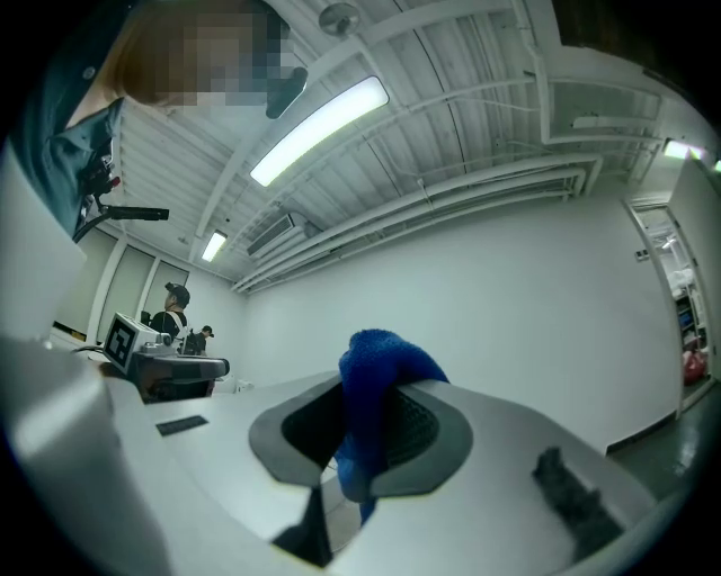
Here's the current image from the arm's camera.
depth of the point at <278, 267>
The camera is 267.2 cm from the point at <278, 267>.
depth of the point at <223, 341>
The camera is 320.5 cm from the point at <223, 341>.
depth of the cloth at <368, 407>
The camera is 7.6 cm from the cloth at <368, 407>.
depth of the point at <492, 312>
The camera is 114.2 cm from the point at <492, 312>.
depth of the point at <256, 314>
The camera is 348.5 cm from the point at <256, 314>.
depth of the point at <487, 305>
The camera is 118.5 cm from the point at <487, 305>.
